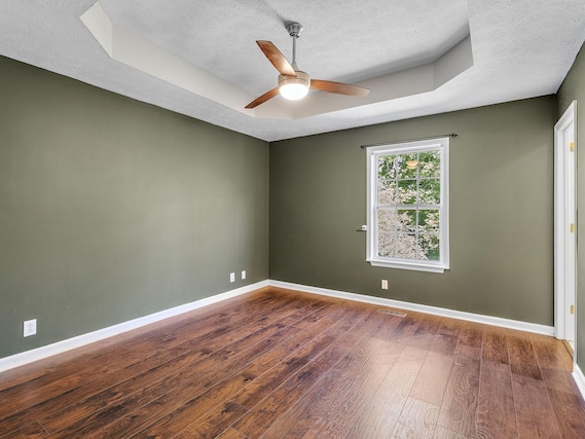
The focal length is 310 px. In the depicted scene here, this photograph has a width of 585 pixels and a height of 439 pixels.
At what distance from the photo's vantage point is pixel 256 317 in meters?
3.86

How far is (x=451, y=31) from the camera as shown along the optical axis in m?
2.64

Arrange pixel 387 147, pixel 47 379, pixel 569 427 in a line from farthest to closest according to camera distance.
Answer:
pixel 387 147, pixel 47 379, pixel 569 427

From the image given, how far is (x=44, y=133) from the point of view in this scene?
2792 mm

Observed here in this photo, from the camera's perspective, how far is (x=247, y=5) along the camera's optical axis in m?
2.32

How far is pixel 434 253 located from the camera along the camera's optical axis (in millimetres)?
4067

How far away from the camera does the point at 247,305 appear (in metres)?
4.31

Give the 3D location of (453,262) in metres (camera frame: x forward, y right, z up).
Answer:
(3.87, 1.98, -0.53)

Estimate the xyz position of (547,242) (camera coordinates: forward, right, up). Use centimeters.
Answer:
(335, 270, -24)

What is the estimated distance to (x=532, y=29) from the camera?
7.10 ft

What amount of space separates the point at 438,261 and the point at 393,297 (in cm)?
77

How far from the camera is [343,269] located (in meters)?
4.71

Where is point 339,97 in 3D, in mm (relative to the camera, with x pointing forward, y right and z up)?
(3820, 574, 1488)

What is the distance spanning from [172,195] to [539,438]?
392cm

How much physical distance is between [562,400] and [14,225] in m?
4.37

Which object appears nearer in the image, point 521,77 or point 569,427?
point 569,427

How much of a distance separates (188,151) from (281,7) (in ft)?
7.55

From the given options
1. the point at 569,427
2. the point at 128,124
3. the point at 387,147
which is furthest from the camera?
the point at 387,147

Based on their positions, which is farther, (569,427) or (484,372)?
(484,372)

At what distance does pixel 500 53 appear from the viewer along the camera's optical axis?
2493 mm

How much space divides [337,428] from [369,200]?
3139 millimetres

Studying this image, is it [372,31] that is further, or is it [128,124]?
[128,124]

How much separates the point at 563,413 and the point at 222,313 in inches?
130
